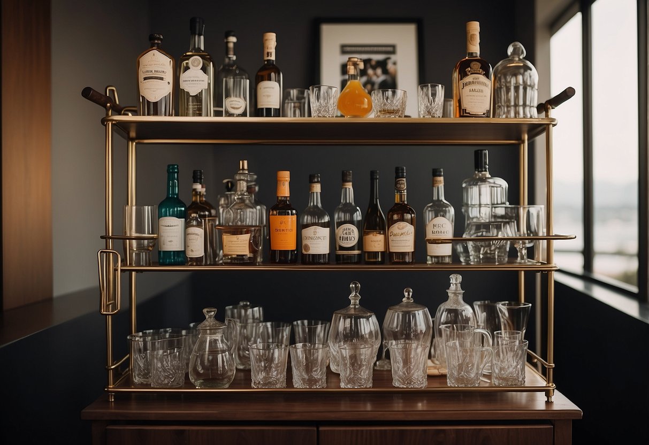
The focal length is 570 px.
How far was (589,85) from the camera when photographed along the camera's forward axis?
2.62 metres

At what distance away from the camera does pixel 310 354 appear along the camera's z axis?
1384 millimetres

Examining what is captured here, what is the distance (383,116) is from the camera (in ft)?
4.81

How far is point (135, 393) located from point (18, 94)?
3.45 ft

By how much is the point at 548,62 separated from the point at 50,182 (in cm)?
232

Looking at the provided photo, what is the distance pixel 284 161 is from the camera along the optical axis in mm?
2771

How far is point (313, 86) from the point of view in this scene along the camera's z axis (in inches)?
58.1

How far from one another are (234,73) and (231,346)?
734mm

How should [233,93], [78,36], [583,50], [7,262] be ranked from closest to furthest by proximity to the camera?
1. [233,93]
2. [7,262]
3. [78,36]
4. [583,50]

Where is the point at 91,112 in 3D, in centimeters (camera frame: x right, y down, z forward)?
(-91, -43, 221)

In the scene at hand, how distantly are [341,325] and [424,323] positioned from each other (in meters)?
0.21

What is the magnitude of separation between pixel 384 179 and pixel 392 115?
1.28 meters

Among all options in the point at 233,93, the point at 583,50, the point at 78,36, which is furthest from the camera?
the point at 583,50

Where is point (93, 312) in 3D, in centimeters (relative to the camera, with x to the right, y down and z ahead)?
(-74, 29, 182)

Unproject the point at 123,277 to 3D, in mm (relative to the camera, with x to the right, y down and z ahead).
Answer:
(-841, 230, 2369)

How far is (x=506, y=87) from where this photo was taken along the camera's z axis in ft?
4.82

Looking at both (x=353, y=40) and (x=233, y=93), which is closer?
(x=233, y=93)

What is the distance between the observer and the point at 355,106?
1.47 meters

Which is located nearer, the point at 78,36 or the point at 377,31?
the point at 78,36

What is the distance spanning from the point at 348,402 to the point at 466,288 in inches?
59.2

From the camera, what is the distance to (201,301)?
2777 millimetres

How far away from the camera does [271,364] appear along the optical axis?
1.40 meters
